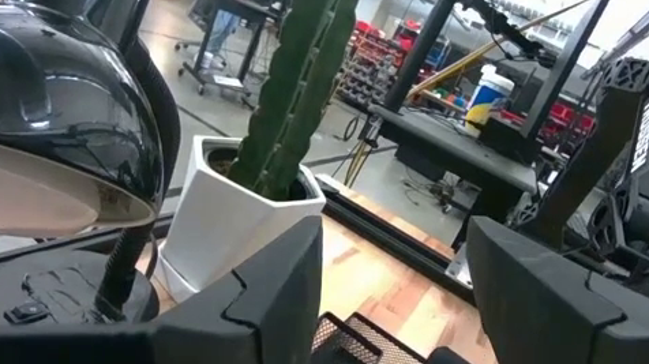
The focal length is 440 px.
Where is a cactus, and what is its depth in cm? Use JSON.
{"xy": [318, 25], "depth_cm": 37.7}
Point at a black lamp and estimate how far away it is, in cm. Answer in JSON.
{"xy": [48, 122], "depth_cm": 16.6}
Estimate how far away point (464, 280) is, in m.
0.691
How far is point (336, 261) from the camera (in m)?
0.619
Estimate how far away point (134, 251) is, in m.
0.355
